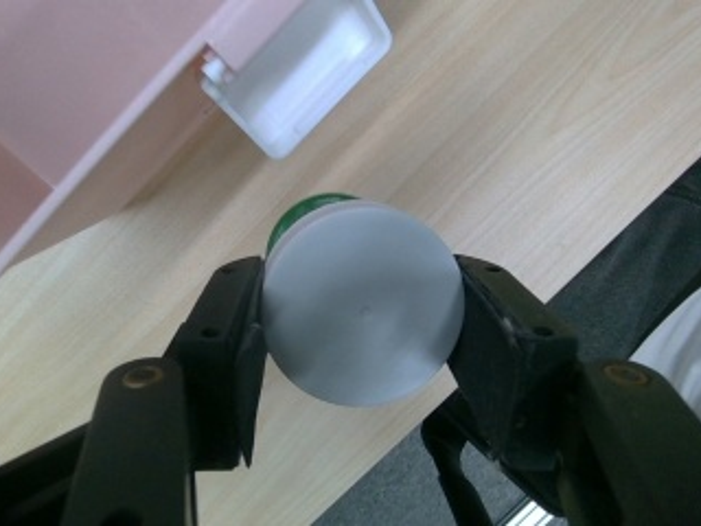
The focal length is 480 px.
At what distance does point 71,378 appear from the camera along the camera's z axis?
0.231m

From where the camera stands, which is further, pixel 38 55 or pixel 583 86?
pixel 583 86

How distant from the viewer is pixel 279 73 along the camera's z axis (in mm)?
120

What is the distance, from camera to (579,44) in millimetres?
247

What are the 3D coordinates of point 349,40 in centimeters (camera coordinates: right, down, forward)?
(-0.1, -5.9, 12.6)

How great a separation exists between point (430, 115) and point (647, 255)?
226 mm

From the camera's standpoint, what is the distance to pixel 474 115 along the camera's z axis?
0.799ft

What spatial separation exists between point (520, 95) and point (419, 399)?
171 mm

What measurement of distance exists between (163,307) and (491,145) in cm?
18.6

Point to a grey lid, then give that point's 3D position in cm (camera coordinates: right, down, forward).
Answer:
[362, 314], at (0.2, 0.9, 8.3)

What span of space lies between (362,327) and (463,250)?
7.32 inches

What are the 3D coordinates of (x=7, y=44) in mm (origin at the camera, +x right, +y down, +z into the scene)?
(-148, -94, 193)

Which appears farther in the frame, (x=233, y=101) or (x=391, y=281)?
(x=233, y=101)

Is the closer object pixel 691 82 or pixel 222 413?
pixel 222 413

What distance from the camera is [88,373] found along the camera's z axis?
0.232 metres

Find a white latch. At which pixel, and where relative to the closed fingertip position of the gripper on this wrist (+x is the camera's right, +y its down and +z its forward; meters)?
(303,71), offset (-0.013, -0.058, 0.011)

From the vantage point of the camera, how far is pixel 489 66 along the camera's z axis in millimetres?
240

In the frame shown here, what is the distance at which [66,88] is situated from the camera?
20.1cm

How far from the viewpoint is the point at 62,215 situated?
0.106m
